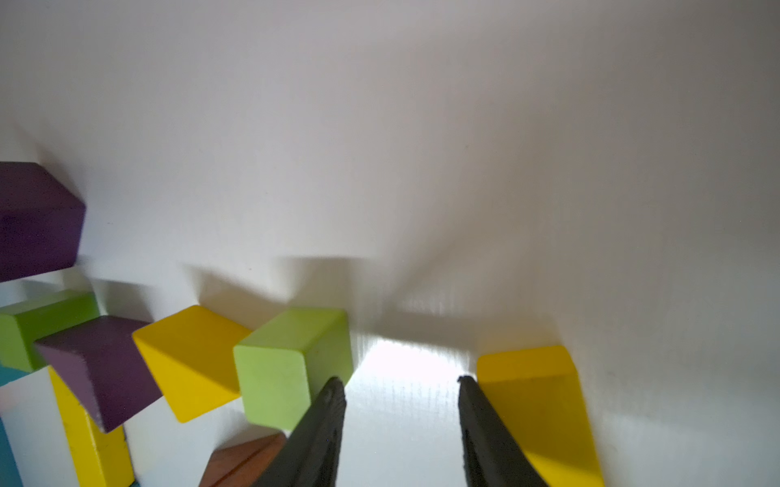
fingertip distance (the brown wooden wedge seen at (241, 461)):
0.106 metres
